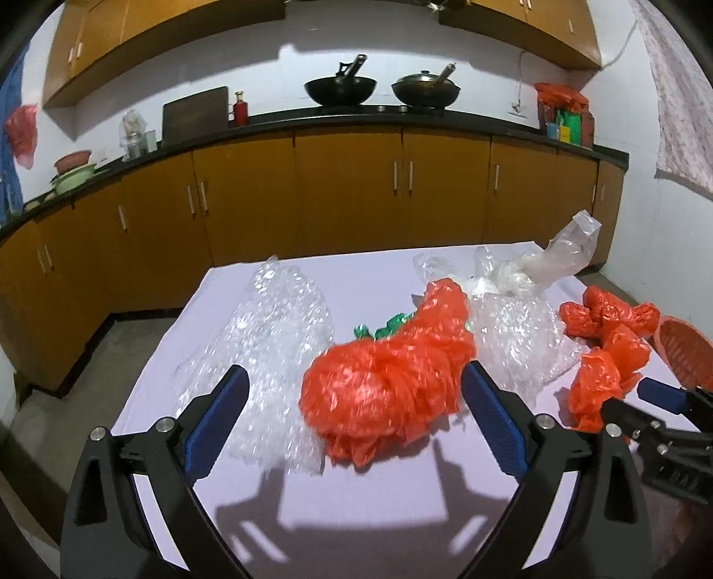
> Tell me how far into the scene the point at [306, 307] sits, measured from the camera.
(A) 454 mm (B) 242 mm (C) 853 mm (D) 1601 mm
B
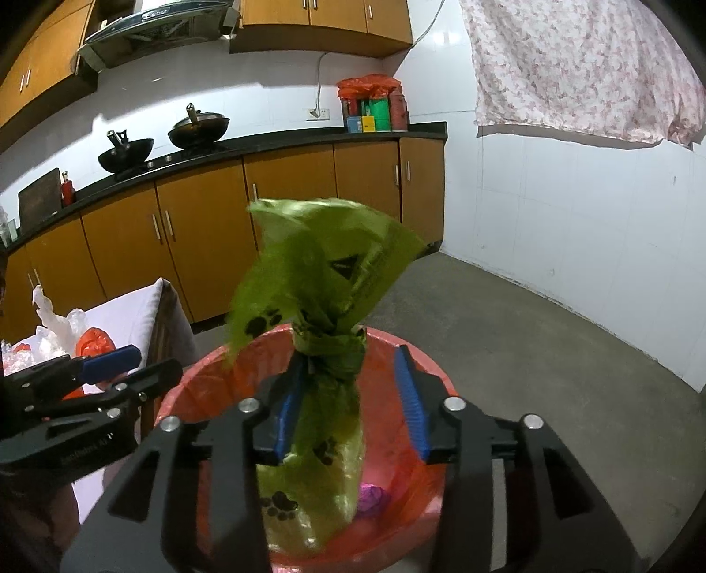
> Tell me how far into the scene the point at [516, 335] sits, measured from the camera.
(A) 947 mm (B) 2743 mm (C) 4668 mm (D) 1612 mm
A
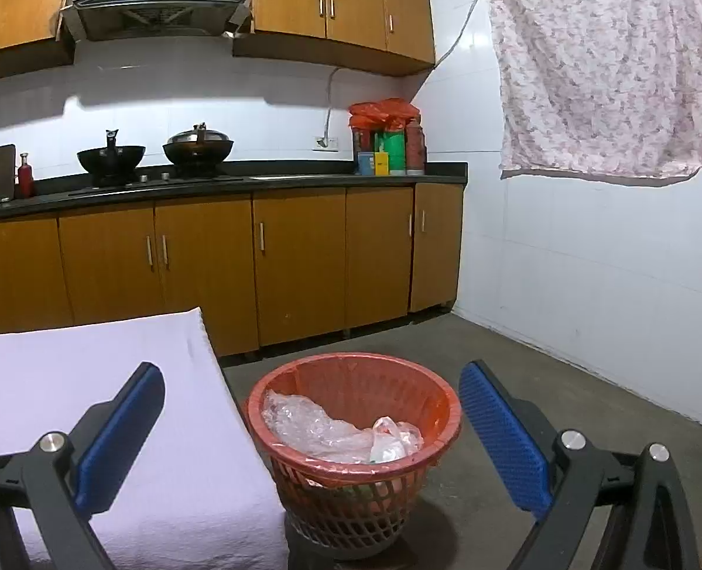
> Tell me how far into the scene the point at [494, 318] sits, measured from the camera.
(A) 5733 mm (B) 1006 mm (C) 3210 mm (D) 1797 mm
D
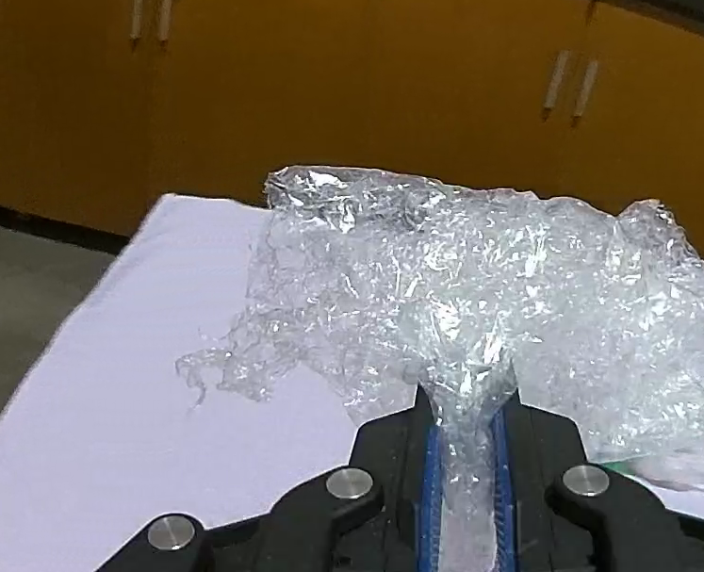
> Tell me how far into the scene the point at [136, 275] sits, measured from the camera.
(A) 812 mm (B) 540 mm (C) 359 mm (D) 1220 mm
C
